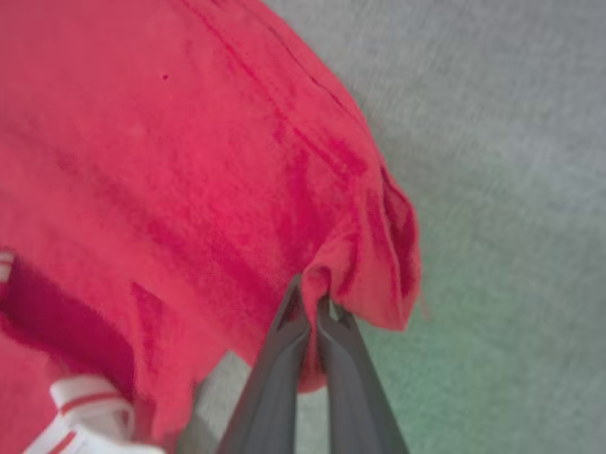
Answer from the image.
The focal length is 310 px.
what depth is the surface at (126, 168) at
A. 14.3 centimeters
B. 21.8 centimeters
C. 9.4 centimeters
A. 14.3 centimeters

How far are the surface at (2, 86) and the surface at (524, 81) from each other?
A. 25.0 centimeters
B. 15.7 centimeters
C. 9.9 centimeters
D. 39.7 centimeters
A. 25.0 centimeters

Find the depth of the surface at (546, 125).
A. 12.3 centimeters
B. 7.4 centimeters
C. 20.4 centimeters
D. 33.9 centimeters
A. 12.3 centimeters

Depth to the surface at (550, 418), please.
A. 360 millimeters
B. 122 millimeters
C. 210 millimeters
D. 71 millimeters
B. 122 millimeters

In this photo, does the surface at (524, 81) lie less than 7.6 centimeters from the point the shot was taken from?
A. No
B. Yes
A. No

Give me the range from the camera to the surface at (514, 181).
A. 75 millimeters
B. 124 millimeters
B. 124 millimeters

